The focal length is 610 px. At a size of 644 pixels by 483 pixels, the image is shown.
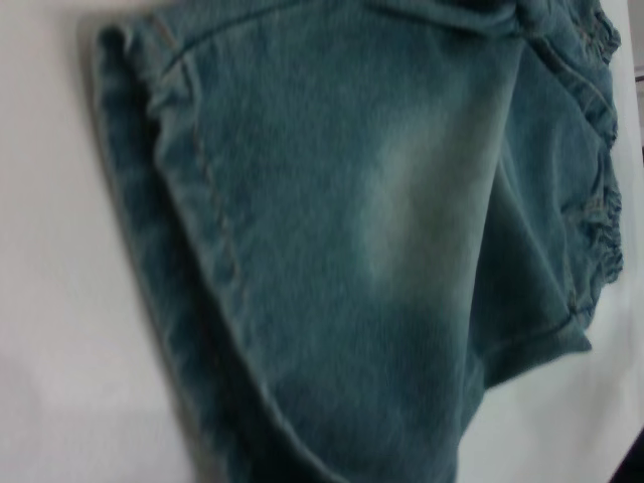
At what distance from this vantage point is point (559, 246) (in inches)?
16.02

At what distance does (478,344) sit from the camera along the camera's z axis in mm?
298

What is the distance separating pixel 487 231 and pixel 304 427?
6.19 inches

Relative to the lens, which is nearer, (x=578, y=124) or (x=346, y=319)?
(x=346, y=319)

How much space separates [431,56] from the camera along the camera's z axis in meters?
0.275

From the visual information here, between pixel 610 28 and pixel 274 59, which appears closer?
pixel 274 59

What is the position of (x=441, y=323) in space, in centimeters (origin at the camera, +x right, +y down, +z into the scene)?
(4.9, 3.1, 24.0)

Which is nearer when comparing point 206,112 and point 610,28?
point 206,112

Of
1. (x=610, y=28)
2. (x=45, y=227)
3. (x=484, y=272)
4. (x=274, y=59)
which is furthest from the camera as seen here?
(x=610, y=28)

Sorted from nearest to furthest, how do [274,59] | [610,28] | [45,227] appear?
1. [45,227]
2. [274,59]
3. [610,28]

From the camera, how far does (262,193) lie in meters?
0.182

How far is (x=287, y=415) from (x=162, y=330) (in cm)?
4.9

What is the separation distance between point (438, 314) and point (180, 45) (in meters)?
0.140

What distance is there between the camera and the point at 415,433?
0.222 meters

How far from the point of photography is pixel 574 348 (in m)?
0.307

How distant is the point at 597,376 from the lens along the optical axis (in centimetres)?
49.3

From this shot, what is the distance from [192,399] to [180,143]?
0.220 feet

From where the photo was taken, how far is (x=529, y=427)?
364 millimetres

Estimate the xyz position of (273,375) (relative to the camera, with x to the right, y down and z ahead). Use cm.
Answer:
(-1.2, 3.9, 17.8)

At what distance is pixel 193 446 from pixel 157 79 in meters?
0.094

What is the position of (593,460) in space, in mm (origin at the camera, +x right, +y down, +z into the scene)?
(209, 164, 467)

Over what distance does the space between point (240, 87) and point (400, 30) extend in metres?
0.103

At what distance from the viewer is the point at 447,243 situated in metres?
0.252
